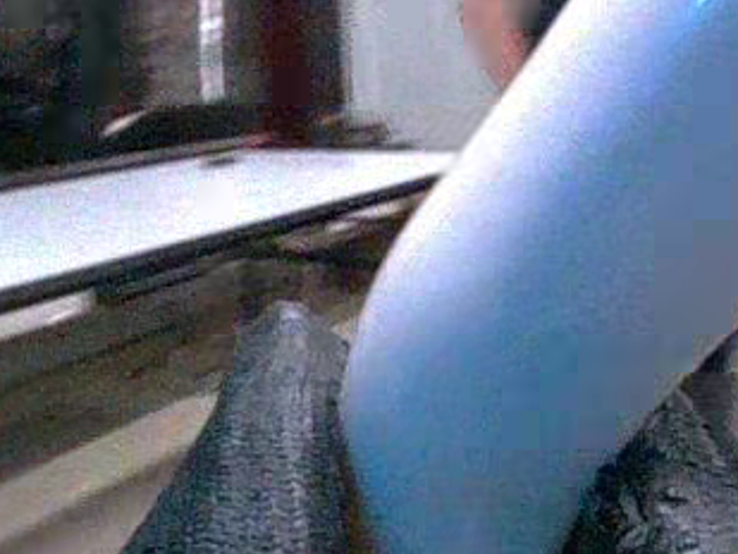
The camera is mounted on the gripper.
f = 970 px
The camera sees the surface at <672, 261> at a depth of 6.4 cm.
From the viewpoint of this photo, the surface at <736, 206> is 6.3 cm away.
The surface at <686, 352> sits 6.7 cm from the camera.
